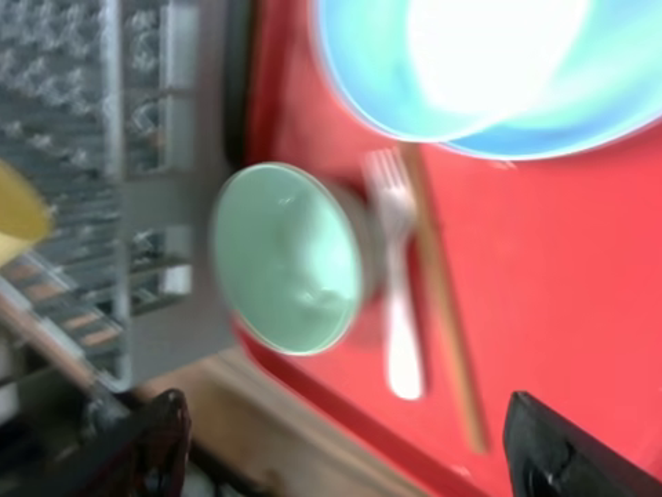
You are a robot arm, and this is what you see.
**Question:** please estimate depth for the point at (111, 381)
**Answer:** approx. 34.3cm

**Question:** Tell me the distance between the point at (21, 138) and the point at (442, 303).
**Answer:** approx. 45.7cm

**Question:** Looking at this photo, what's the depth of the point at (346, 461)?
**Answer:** approx. 34.9cm

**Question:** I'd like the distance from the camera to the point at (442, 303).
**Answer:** approx. 26.3cm

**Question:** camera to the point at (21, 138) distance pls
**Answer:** approx. 46.5cm

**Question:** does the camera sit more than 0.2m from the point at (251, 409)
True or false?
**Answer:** true

